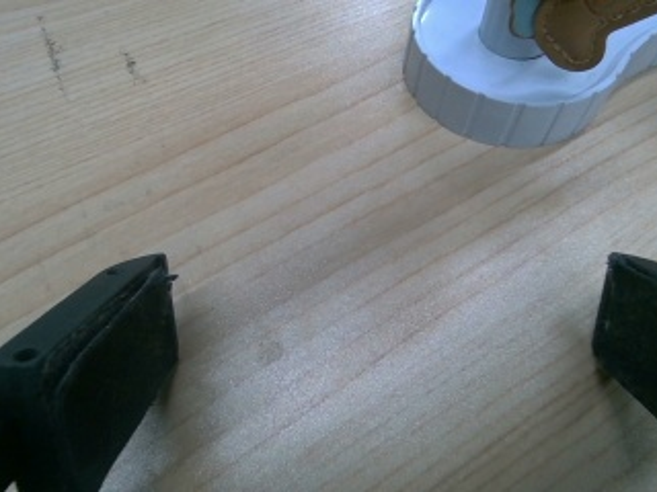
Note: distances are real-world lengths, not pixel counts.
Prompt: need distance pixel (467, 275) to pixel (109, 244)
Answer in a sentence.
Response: Taking depth into account, pixel (467, 275) and pixel (109, 244) are 8.5 centimeters apart.

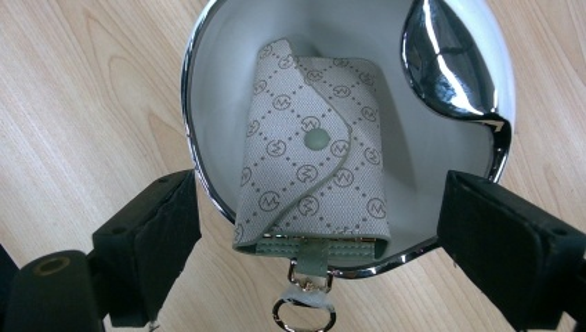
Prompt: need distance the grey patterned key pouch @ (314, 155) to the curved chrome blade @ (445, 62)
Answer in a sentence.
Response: Taking depth into account, the grey patterned key pouch @ (314, 155) and the curved chrome blade @ (445, 62) are 5.1 centimeters apart.

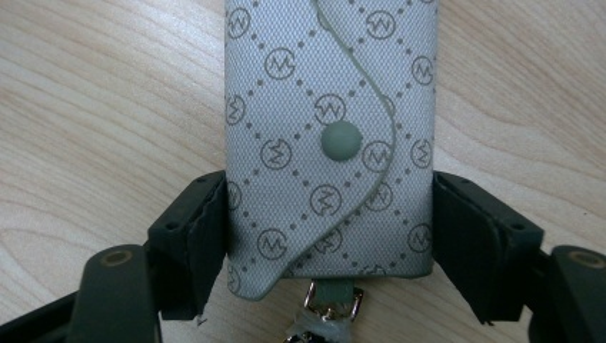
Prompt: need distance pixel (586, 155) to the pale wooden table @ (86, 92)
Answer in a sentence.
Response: Taking depth into account, pixel (586, 155) and the pale wooden table @ (86, 92) are 17.8 centimeters apart.

